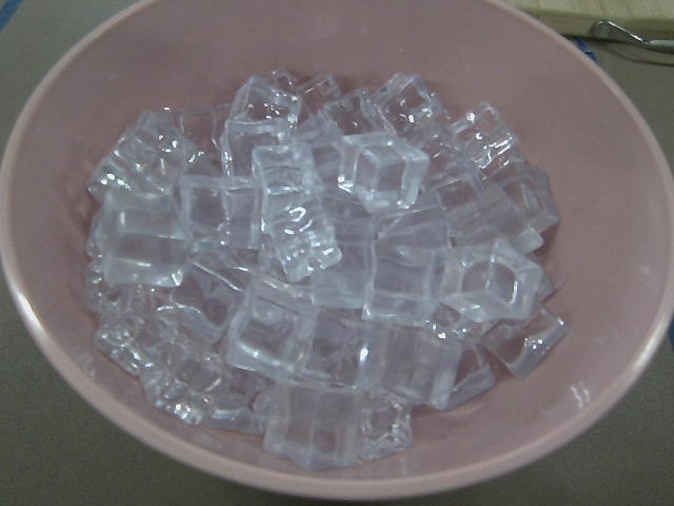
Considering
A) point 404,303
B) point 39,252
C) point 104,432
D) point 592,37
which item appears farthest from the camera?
point 592,37

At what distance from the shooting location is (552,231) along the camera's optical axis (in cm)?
20.2

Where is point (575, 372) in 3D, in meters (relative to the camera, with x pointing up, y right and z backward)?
(-0.036, 0.073, -0.150)

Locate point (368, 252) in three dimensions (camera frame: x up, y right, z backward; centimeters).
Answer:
(0.1, 1.1, -16.9)

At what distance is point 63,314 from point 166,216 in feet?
0.137

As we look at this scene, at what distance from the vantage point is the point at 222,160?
181mm

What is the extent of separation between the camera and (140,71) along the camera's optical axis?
187 mm

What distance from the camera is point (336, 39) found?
0.723 ft

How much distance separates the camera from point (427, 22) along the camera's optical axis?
0.208 meters

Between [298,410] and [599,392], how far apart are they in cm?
8.4

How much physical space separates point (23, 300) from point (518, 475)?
0.187 m

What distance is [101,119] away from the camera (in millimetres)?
177

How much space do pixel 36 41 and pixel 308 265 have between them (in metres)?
0.276

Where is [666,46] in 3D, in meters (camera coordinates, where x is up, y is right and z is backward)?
(0.149, 0.235, -0.347)

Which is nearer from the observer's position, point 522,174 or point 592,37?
point 522,174

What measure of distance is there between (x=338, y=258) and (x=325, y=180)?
32mm

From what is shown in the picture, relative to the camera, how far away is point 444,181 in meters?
0.196

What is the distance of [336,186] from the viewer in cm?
17.8

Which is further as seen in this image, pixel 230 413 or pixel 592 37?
pixel 592 37

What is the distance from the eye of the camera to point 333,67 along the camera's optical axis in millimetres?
229

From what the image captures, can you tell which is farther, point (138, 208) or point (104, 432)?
point (104, 432)

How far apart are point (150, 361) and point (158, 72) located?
0.378 ft

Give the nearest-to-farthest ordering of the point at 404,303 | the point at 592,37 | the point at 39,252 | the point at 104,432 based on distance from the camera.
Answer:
1. the point at 39,252
2. the point at 404,303
3. the point at 104,432
4. the point at 592,37
